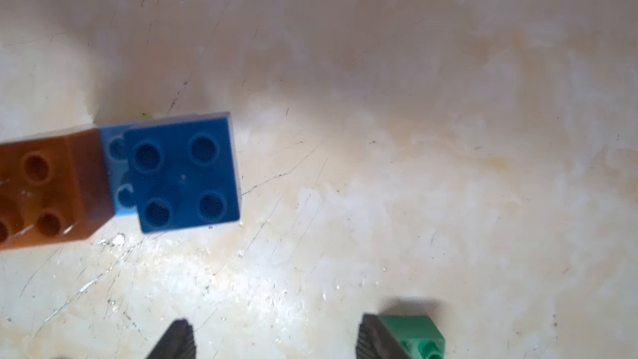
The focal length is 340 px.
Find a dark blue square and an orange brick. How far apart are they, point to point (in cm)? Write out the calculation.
Dark blue square: pixel (182, 149), depth ≈ 10.0 cm
Orange brick: pixel (40, 183), depth ≈ 10.1 cm
Offset in the image plane ≈ 4.3 cm
Depth offset = 10.1 - 10.0 = 0.1 cm
Total distance = sqrt(offset in the image plane^2 + depth offset^2) = sqrt(4.3^2 + 0.1^2) = 4.3 cm
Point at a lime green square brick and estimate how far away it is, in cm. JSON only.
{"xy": [415, 330], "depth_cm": 18.9}
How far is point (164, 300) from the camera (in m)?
0.20
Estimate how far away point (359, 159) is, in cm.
18.5
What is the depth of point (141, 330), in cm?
19.8
